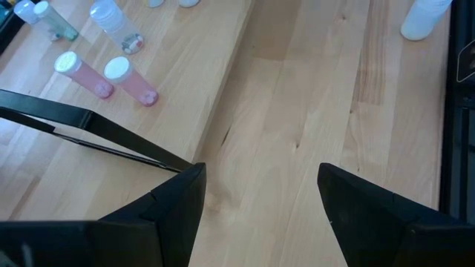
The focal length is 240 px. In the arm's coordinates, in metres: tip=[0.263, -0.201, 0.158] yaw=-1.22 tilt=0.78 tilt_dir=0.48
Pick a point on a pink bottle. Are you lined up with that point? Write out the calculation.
Pink bottle: at (70, 66)
Where the gripper would land, going straight down: (269, 216)
Offset right in the image ≈ -0.199 m
Offset up in the image ≈ 0.143 m
Image right, in the arm's axes = (cos(yaw), sin(yaw)) = (cos(-1.22), sin(-1.22)) = (0.344, -0.939)
Image up, in the arm's axes = (-sin(yaw), cos(yaw)) = (0.939, 0.344)
Move = offset right × image right + offset up × image up = -0.199 × (0.344, -0.939) + 0.143 × (0.939, 0.344) = (0.066, 0.236) m
Goal = tip + move = (0.263, -0.201) + (0.066, 0.236) = (0.329, 0.035) m
Length of the move = √(0.066² + 0.236²) = 0.245 m
Lined up (within 0.02 m)? 0.245 ≥ 0.02, so no
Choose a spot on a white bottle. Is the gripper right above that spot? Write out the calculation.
White bottle: at (107, 15)
Where the gripper would land, going straight down: (269, 216)
Offset right in the image ≈ -0.171 m
Offset up in the image ≈ 0.213 m
Image right, in the arm's axes = (cos(yaw), sin(yaw)) = (cos(-1.22), sin(-1.22)) = (0.344, -0.939)
Image up, in the arm's axes = (-sin(yaw), cos(yaw)) = (0.939, 0.344)
Move = offset right × image right + offset up × image up = -0.171 × (0.344, -0.939) + 0.213 × (0.939, 0.344) = (0.141, 0.234) m
Goal = tip + move = (0.263, -0.201) + (0.141, 0.234) = (0.404, 0.033) m
Length of the move = √(0.141² + 0.234²) = 0.273 m
Lined up (within 0.02 m)? 0.273 ≥ 0.02, so no
